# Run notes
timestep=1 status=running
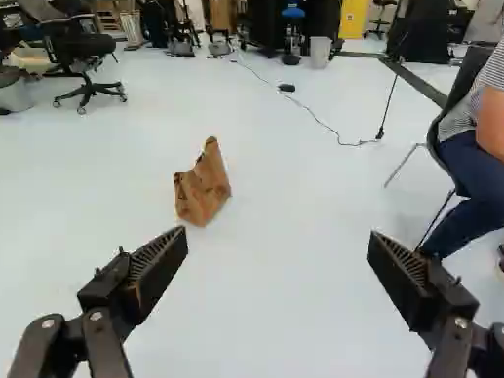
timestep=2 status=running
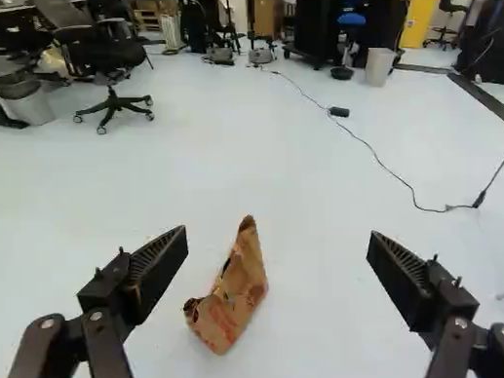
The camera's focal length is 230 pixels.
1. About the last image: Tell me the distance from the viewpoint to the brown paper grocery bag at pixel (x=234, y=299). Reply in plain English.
It's roughly 2.8 ft from the lens.
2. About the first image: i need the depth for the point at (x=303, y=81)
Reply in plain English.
Looks like 10.0 ft.
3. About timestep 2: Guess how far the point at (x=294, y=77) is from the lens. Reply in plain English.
10.4 ft.
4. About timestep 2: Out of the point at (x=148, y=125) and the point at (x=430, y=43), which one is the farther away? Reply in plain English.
The point at (x=430, y=43) lies farther out.
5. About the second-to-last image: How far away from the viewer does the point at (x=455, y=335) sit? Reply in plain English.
The camera is 0.3 ft from the point at (x=455, y=335).
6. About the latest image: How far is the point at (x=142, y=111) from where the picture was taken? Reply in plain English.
Its depth is about 7.4 ft.
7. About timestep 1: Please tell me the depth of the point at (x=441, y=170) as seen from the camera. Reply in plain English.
The depth is 5.0 ft.
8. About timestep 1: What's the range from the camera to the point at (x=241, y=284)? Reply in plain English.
Roughly 3.5 ft.
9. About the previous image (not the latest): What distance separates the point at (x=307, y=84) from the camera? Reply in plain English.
Somewhere near 9.6 ft.
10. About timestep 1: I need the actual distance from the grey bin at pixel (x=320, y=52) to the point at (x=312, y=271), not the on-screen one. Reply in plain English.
About 11.0 ft apart.
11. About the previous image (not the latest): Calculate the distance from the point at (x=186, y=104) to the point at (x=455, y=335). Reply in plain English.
My estimate is 9.1 ft.
